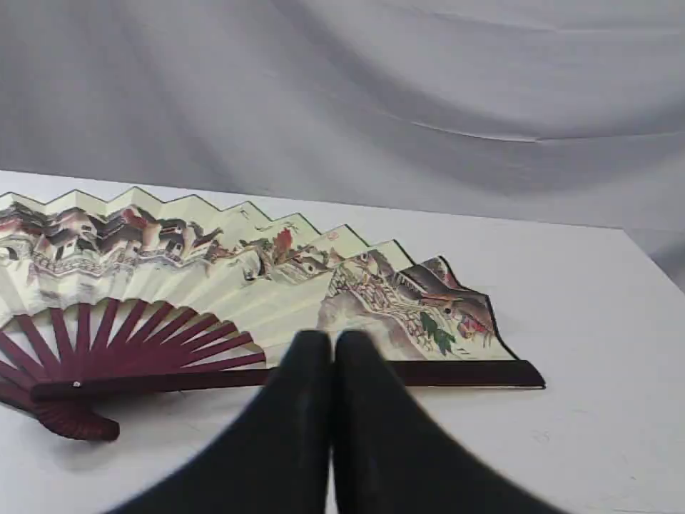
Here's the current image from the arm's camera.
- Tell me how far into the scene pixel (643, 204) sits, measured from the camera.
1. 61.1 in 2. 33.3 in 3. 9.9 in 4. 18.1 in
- 1
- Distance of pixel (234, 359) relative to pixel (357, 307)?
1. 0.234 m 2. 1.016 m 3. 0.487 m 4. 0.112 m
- 4
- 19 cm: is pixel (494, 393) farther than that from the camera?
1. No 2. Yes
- 2
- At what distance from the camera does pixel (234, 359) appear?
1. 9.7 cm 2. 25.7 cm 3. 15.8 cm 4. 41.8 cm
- 4
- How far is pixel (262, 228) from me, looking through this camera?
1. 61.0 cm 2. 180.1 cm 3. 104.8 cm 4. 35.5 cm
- 1
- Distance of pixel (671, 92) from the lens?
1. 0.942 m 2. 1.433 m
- 2
